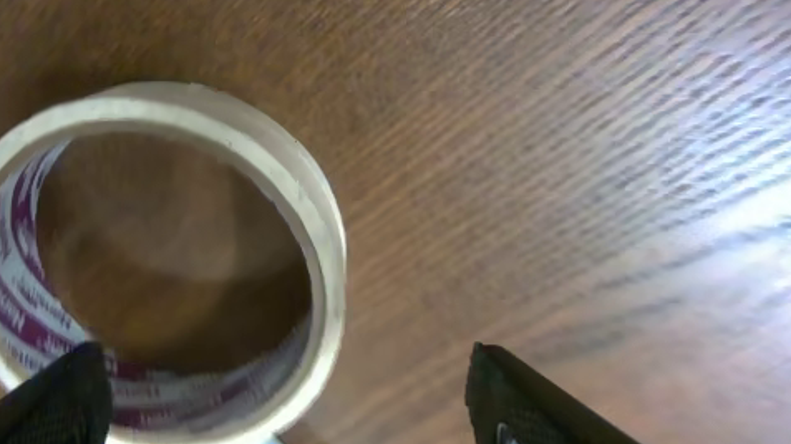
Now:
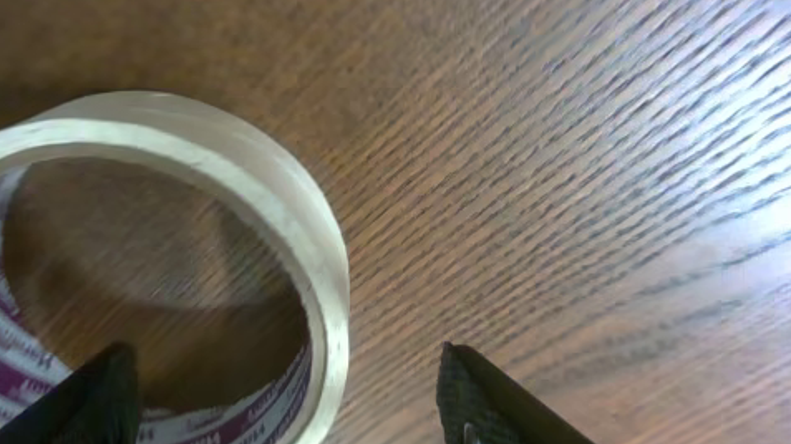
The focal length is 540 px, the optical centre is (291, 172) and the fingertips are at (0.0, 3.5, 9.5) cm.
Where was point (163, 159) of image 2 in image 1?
[199, 138]
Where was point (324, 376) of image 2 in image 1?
[318, 350]
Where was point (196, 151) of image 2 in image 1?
[229, 132]
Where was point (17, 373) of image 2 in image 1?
[42, 328]
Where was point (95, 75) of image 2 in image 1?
[138, 66]
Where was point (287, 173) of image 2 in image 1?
[303, 160]
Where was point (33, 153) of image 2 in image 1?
[89, 125]
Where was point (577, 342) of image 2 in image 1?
[541, 329]
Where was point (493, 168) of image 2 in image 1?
[476, 169]
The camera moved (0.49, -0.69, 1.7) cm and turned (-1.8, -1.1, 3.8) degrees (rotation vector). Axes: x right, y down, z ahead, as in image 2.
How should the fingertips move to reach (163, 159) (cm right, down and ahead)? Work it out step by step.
In image 1: (199, 138)
Lens distortion: small
Without the rotation = (199, 138) rotated by (1.8, 1.1, -3.8) degrees = (207, 127)
Shift in x = 207 − 163 = 44 px
Pixels from centre = 207 − 291 = -84 px
Depth = (focal length × move right − pixels from centre × move ahead) ÷ shift = (540 × 0.49 − (-84) × 1.7) ÷ 44 = (264.6 − (-142.8)) ÷ 44 = 407.4 ÷ 44 = 9.3 cm
Right of the camera = (x − centre x) × depth ÷ focal length = (163 − 291) × 9.3 ÷ 540 = -2.2 cm
Down from the camera = (y − centre y) × depth ÷ focal length = (159 − 172) × 9.3 ÷ 540 = -0.2 cm
Offset = (right, down, depth) − fingertips = (-2.2, -0.2, 9.3) − (0.0, 3.5, 9.5) = (-2.2, -3.7, -0.2) cm
Between the fingers? no
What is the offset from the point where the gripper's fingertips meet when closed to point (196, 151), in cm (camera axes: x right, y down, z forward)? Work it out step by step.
In image 1: (229, 132)
Lens distortion: small
Without the rotation = (229, 132) rotated by (1.8, 1.1, -3.8) degrees = (236, 119)
Shift in x = 236 − 196 = 40 px
Pixels from centre = 236 − 291 = -55 px
Depth = (focal length × move right − pixels from centre × move ahead) ÷ shift = (540 × 0.49 − (-55) × 1.7) ÷ 40 = (264.6 − (-93.5)) ÷ 40 = 358.1 ÷ 40 = 9.0 cm
Right of the camera = (x − centre x) × depth ÷ focal length = (196 − 291) × 9.0 ÷ 540 = -1.6 cm
Down from the camera = (y − centre y) × depth ÷ focal length = (151 − 172) × 9.0 ÷ 540 = -0.3 cm
Offset = (right, down, depth) − fingertips = (-1.6, -0.3, 9.0) − (0.0, 3.5, 9.5) = (-1.6, -3.8, -0.5) cm
Between the fingers? no
